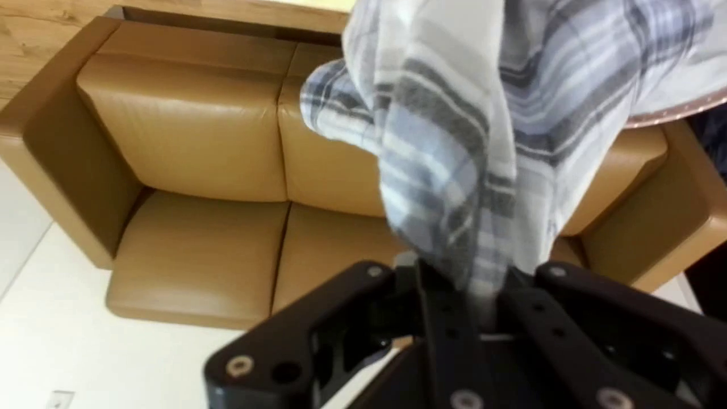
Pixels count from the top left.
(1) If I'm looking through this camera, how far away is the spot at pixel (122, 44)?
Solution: About 131.8 centimetres
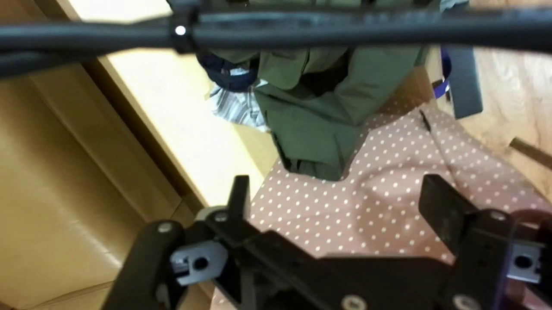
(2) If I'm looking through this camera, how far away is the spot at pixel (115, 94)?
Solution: About 102.5 centimetres
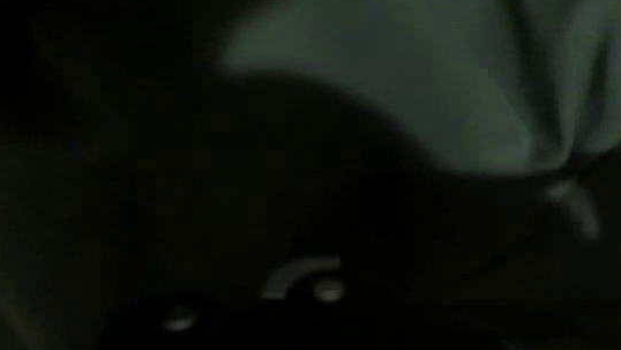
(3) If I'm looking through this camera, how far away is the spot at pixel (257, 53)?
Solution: About 15.0 centimetres
